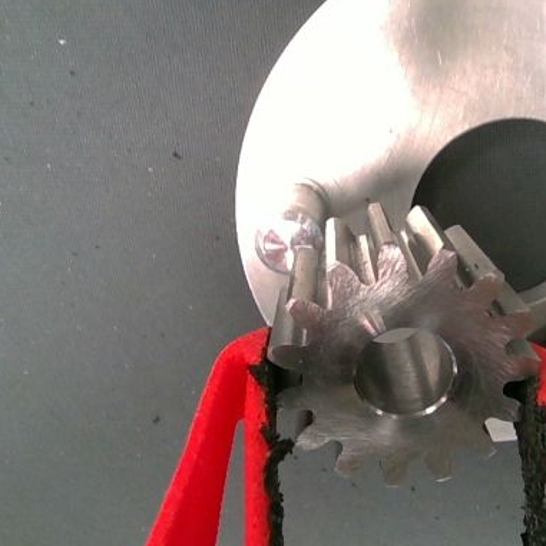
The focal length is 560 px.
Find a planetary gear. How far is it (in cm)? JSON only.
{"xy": [360, 338], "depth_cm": 8.2}
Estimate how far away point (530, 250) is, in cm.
14.6
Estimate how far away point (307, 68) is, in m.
0.123
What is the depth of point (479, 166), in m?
0.138
